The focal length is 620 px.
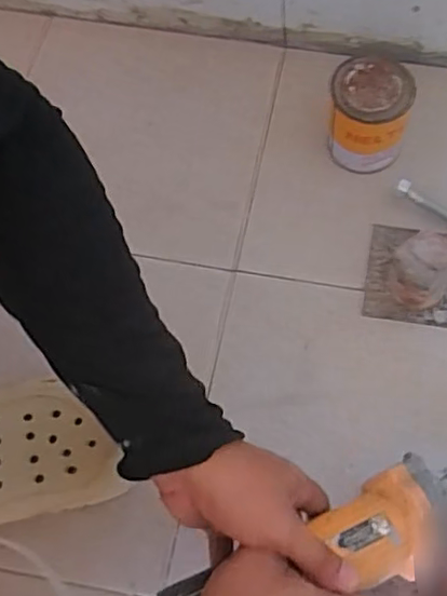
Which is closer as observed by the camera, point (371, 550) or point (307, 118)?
point (371, 550)

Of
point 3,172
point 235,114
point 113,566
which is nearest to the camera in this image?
point 3,172

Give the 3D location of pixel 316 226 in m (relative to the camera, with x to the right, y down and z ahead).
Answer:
(0.097, -0.076, 0.628)

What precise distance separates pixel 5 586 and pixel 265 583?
0.897 feet

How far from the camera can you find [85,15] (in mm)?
724

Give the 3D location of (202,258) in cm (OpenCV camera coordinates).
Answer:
(-2.0, -4.2, 63.4)

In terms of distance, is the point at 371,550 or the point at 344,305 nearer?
the point at 371,550

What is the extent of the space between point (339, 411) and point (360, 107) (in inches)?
11.09

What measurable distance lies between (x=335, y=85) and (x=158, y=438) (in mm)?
365

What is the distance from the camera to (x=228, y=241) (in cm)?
63.7

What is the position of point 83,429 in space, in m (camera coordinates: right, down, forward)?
(-0.112, 0.105, 0.540)

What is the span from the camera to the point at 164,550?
550 mm

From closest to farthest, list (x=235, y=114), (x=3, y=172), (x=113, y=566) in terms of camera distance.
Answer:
(x=3, y=172), (x=113, y=566), (x=235, y=114)

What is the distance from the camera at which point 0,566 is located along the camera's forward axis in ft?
1.84

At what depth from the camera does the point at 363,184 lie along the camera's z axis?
0.63m

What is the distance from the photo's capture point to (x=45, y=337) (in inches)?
15.69

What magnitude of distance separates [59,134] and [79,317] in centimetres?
11.4

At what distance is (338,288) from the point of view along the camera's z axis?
60.5 centimetres

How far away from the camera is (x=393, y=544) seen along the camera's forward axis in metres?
0.43

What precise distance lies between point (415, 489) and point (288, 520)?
10.5 cm

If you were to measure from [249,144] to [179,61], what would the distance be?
13.9cm

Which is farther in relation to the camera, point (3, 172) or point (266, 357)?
point (266, 357)

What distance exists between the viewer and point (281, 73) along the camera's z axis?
667 mm
